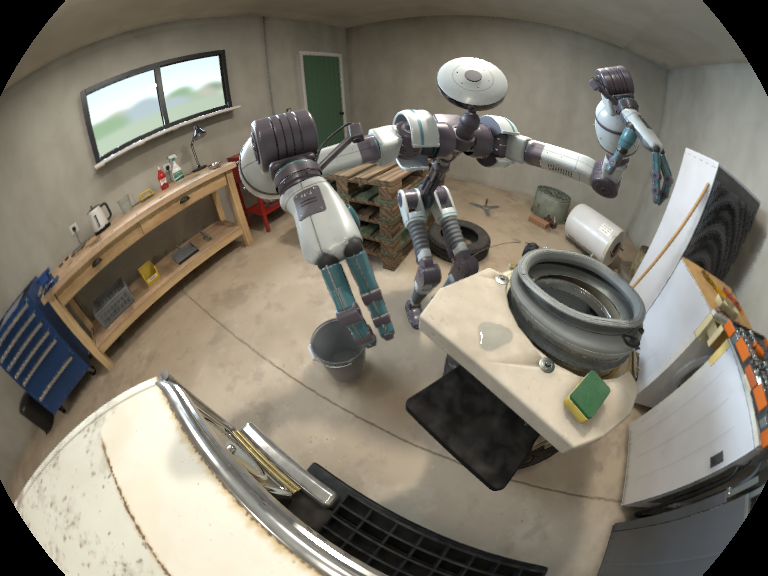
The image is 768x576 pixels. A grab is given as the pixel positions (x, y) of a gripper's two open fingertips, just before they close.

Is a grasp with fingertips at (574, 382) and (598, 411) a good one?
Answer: Yes

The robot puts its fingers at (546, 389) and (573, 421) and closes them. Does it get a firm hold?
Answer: No

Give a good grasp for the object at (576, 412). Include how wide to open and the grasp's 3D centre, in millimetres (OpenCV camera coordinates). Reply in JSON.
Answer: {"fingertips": [[572, 383], [597, 413]], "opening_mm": 85, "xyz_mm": [390, 214, 362]}

